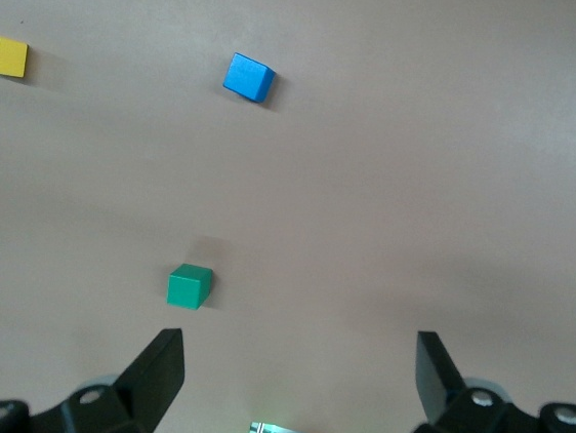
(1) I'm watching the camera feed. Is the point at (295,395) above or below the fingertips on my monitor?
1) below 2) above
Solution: 1
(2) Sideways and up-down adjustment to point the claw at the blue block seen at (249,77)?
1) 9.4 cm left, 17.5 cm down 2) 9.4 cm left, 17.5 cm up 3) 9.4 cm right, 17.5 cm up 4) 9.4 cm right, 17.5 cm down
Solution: 2
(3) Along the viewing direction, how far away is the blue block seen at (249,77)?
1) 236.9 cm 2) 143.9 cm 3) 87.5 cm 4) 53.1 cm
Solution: 4
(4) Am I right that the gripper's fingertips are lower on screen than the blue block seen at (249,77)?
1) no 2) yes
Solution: 2
